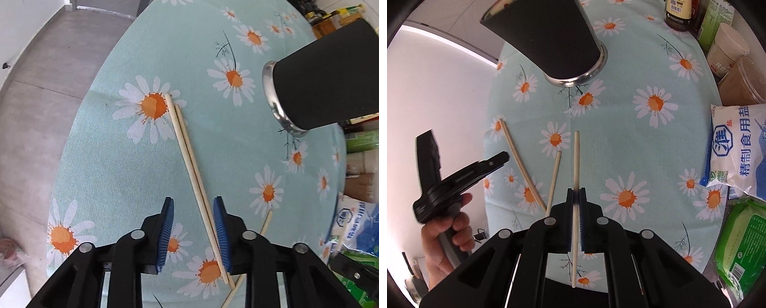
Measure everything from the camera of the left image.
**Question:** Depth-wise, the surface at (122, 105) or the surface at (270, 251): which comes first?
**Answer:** The surface at (270, 251).

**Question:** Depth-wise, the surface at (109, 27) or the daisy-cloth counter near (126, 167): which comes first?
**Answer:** The daisy-cloth counter near (126, 167).

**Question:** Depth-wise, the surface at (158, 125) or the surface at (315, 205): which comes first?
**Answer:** The surface at (158, 125).

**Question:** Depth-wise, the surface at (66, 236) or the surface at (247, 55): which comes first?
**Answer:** The surface at (66, 236).

